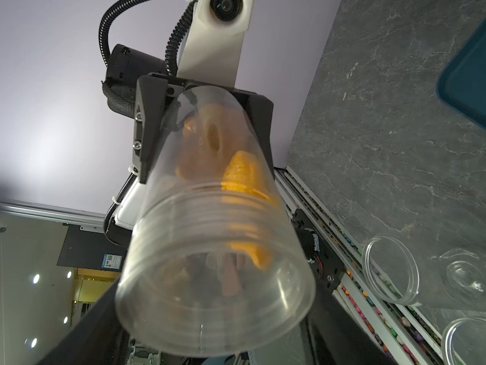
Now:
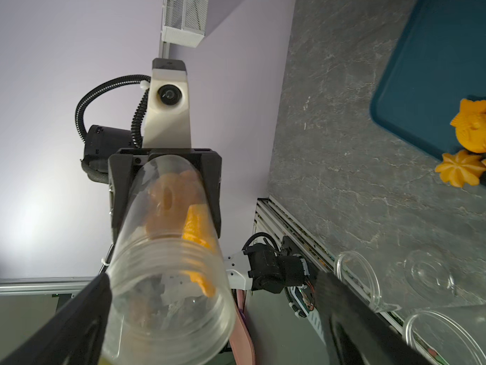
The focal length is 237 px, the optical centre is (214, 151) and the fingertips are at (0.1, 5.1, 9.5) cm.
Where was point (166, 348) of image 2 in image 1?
[208, 323]
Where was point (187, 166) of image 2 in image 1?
[234, 104]
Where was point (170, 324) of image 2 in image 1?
[214, 291]
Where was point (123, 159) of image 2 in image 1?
[156, 83]
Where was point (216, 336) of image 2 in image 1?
[280, 317]
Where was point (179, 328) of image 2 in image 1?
[226, 297]
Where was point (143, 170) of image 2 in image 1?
[177, 102]
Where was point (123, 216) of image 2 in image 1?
[155, 151]
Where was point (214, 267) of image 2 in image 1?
[281, 228]
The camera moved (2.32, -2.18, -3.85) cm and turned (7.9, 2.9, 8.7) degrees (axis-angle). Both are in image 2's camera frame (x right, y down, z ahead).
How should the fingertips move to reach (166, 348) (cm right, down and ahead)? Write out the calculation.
Match in image 1: (208, 323)
Lens distortion: small
Corrected for the turn = (208, 323) rotated by (-7.9, -2.9, -8.7) degrees = (227, 378)
Disparity in x = 227 - 166 = 61 px
Pixels from centre = 227 - 214 = 13 px
Depth = (focal length * move right - pixels from centre * move ahead) / disparity = (237 * 2.32 - 13 * (-3.85)) / 61 = (549.84 - (-50.05)) / 61 = 599.89 / 61 = 9.8 cm
Right of the camera ≈ -2.0 cm
Down from the camera ≈ 7.6 cm
Offset = (right, down, depth) - fingertips = (-2.0, 7.6, 9.8) - (0.1, 5.1, 9.5) = (-2.1, 2.5, 0.3) cm
Between the fingers? no
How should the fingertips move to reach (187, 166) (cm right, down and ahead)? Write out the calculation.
Match in image 1: (234, 104)
Lens distortion: small, but non-square pixels can throw off triangulation
Depth ≈ 19.8 cm
Right of the camera = (x - centre x) * depth / focal length = (187 - 214) * 19.8 / 237 = -2.3 cm
Down from the camera = (y - centre y) * depth / focal length = (166 - 151) * 19.8 / 237 = 1.3 cm
Offset = (right, down, depth) - fingertips = (-2.3, 1.3, 19.8) - (0.1, 5.1, 9.5) = (-2.4, -3.8, 10.3) cm
Between the fingers? no
